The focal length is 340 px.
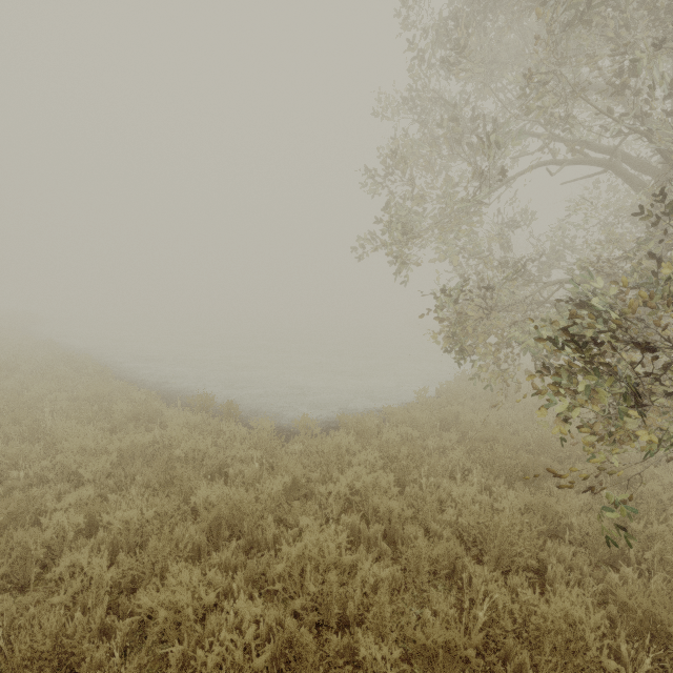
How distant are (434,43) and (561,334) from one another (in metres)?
7.16

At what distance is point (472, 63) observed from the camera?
24.6ft

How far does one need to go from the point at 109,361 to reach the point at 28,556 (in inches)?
540

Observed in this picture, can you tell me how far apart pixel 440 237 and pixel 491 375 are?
10.2 feet

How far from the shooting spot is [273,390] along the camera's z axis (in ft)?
39.6

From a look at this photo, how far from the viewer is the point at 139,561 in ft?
12.1

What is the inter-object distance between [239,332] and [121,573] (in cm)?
3097

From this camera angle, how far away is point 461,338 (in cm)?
693

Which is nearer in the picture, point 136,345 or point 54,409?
point 54,409

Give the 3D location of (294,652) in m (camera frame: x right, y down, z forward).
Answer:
(-0.36, 2.72, 2.90)

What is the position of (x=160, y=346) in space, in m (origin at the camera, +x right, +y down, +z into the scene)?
(-10.95, 0.62, 20.92)

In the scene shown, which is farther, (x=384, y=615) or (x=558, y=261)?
(x=558, y=261)

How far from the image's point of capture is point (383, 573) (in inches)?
143

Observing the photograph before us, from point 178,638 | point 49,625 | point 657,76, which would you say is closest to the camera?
point 49,625

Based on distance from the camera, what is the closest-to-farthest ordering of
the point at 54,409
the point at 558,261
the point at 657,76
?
the point at 657,76 → the point at 54,409 → the point at 558,261

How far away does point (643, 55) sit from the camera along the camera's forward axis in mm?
4367

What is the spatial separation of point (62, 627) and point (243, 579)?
148 centimetres

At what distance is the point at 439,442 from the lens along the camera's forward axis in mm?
7109

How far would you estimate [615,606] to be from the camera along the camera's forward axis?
3.67 m

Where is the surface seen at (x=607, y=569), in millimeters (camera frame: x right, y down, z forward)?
(3385, 2912, 4207)

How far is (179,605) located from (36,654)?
0.92 meters

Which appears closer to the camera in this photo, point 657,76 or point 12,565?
point 12,565
